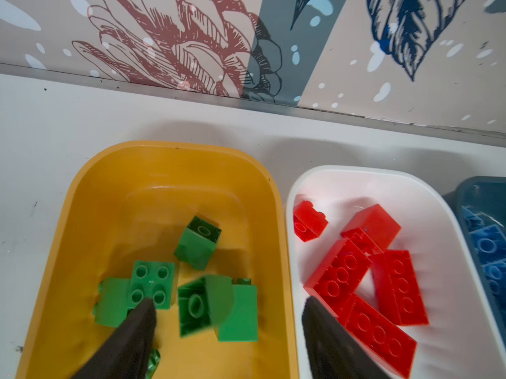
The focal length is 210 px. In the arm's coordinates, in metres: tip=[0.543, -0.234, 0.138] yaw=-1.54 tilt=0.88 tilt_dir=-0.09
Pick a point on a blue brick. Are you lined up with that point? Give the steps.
Blue brick: at (473, 221)
Where the gripper would land if it went straight down: (210, 298)
Offset right in the image ≈ 0.309 m
Offset up in the image ≈ 0.069 m
Image right, in the arm's axes = (cos(yaw), sin(yaw)) = (cos(-1.54), sin(-1.54)) = (0.031, -1.000)
Image up, in the arm's axes = (-sin(yaw), cos(yaw)) = (1.000, 0.031)
Move = offset right * image right + offset up * image up = 0.309 * (0.031, -1.000) + 0.069 * (1.000, 0.031) = (0.079, -0.307) m
Goal = tip + move = (0.543, -0.234) + (0.079, -0.307) = (0.622, -0.541) m
Distance to move = sqrt(0.079^2 + (-0.307)^2) = 0.317 m
Lined up (within 0.02 m)? 0.317 >= 0.02, so no
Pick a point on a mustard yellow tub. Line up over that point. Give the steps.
Mustard yellow tub: at (140, 188)
Where the gripper would land if it went straight down: (210, 298)
Offset right in the image ≈ -0.071 m
Offset up in the image ≈ 0.094 m
Image right, in the arm's axes = (cos(yaw), sin(yaw)) = (cos(-1.54), sin(-1.54)) = (0.031, -1.000)
Image up, in the arm's axes = (-sin(yaw), cos(yaw)) = (1.000, 0.031)
Move = offset right * image right + offset up * image up = -0.071 * (0.031, -1.000) + 0.094 * (1.000, 0.031) = (0.092, 0.074) m
Goal = tip + move = (0.543, -0.234) + (0.092, 0.074) = (0.635, -0.160) m
Distance to move = sqrt(0.092^2 + 0.074^2) = 0.118 m
Lined up before the move (within 0.02 m)? 0.118 >= 0.02, so no
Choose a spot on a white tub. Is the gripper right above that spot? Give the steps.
White tub: at (461, 348)
Where the gripper would land if it went straight down: (210, 298)
Offset right in the image ≈ 0.214 m
Offset up in the image ≈ -0.040 m
Image right, in the arm's axes = (cos(yaw), sin(yaw)) = (cos(-1.54), sin(-1.54)) = (0.031, -1.000)
Image up, in the arm's axes = (-sin(yaw), cos(yaw)) = (1.000, 0.031)
Move = offset right * image right + offset up * image up = 0.214 * (0.031, -1.000) + (-0.040) * (1.000, 0.031) = (-0.033, -0.215) m
Goal = tip + move = (0.543, -0.234) + (-0.033, -0.215) = (0.510, -0.449) m
Distance to move = sqrt((-0.033)^2 + (-0.215)^2) = 0.218 m
Lined up (within 0.02 m)? 0.218 >= 0.02, so no
